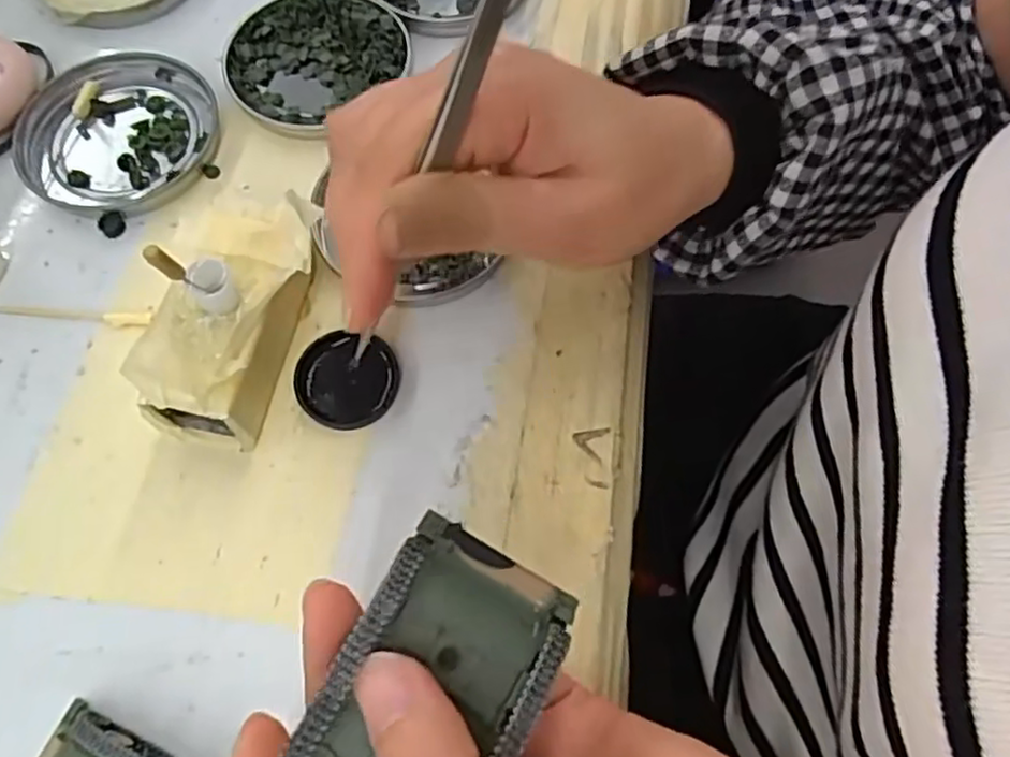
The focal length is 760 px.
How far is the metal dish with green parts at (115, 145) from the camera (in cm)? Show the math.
Edges: (11, 136), (219, 136)
True size ≈ 8.6 cm
Size in pixels = 219 - 11 = 208 px
Depth = focal length * true size / size in pixels = 760 * 8.6 / 208 = 31.4 cm
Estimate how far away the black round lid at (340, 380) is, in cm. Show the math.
Edges: (292, 380), (401, 380)
True size ≈ 3.9 cm
Size in pixels = 401 - 292 = 109 px
Depth = focal length * true size / size in pixels = 760 * 3.9 / 109 = 27.2 cm
